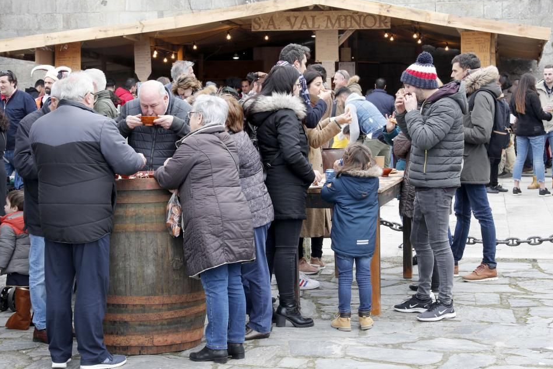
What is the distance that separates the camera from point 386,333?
5703 mm

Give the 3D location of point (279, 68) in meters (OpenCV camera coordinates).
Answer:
(0.02, -0.86, 5.82)

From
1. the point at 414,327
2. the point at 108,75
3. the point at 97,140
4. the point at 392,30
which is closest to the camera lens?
the point at 97,140

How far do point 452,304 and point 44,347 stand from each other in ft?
10.0

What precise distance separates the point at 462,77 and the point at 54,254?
3999mm

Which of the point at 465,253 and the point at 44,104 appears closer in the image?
the point at 44,104

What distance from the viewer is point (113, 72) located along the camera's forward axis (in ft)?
60.4

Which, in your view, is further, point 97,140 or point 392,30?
point 392,30

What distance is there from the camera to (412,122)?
19.2 ft

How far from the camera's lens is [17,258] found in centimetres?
597

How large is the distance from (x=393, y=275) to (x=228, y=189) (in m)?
3.26

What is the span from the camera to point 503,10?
16569 millimetres

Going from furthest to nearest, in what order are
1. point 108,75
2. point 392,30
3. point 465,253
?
point 108,75 > point 392,30 > point 465,253

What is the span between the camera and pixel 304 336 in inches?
222

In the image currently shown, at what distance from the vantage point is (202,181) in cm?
488

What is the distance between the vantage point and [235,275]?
5128 mm

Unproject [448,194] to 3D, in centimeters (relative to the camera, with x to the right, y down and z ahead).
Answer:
(131, 8, 596)

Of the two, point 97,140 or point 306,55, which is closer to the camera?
point 97,140

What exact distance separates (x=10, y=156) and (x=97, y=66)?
24.0 feet

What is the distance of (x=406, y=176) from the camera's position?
6.94 m

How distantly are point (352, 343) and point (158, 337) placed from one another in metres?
1.33

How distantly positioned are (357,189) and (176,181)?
1.41 m

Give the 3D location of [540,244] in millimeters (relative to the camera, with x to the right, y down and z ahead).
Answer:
(2842, 644, 8452)
